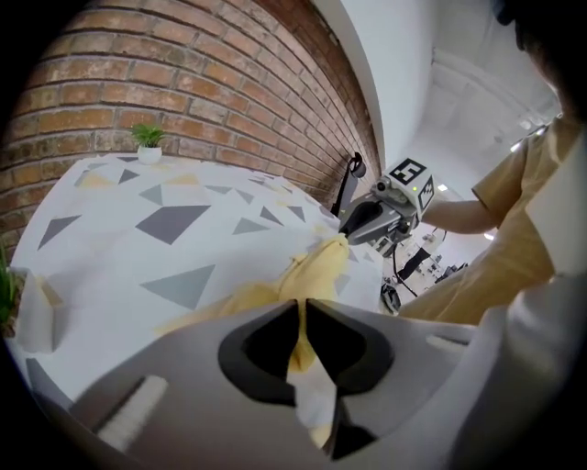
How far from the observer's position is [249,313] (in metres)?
0.079

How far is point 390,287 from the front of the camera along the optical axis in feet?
5.373

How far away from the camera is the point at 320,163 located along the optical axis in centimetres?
83.5

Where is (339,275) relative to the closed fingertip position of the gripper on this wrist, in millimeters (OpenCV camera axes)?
(77, 27, 137)

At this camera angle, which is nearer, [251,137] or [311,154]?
[251,137]

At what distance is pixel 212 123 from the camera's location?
0.310 metres

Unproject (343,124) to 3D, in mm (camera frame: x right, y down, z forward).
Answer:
(302, -678, 697)

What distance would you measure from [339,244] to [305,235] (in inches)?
4.67

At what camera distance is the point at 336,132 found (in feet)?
2.342

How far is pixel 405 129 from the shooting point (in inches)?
46.15

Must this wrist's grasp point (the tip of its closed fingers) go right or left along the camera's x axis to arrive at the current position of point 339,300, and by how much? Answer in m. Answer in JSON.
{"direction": "right", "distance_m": 0.061}

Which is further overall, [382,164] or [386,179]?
[382,164]

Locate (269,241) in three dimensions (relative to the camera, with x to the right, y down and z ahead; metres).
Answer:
(-0.043, 0.014, 0.229)

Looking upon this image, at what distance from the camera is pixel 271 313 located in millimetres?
82

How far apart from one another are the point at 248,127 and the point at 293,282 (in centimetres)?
51.6

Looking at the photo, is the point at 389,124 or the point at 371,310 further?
the point at 389,124

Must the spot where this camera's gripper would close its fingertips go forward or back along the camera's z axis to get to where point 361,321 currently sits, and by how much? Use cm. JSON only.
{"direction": "back", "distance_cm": 4.5}

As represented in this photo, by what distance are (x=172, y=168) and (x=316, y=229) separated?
40.6 centimetres

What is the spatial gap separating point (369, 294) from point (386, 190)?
203mm

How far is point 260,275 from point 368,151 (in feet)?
5.313

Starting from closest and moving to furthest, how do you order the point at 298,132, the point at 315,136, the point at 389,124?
the point at 298,132, the point at 315,136, the point at 389,124

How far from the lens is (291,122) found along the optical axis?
48.8 cm

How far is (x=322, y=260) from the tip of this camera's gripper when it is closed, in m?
0.073

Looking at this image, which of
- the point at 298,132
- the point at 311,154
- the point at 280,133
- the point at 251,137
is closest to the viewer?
the point at 251,137

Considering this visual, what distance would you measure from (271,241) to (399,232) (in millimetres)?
239

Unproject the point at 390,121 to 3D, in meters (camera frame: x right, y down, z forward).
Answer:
(0.753, -0.885, 0.774)

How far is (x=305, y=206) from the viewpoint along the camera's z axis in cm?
49.2
